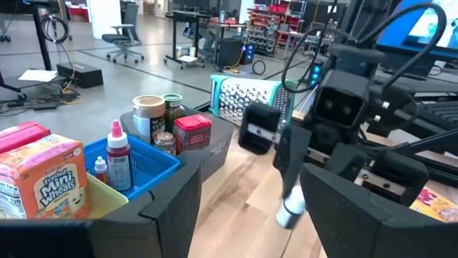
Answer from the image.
With x growing to the right, is centre_x minus the blue tray at (154,165)'s x greater than zero? Answer in JSON.
Answer:
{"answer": "yes"}
Which vertical edge of the picture, left or right, is nearest to the red-capped bottle at (118,149)? Answer in JSON.
Answer:
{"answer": "left"}
Which side of the red-capped bottle at (118,149) do I nudge, right or left, so it ends up closer to the middle of the image? Answer in JSON.
Answer:
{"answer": "left"}
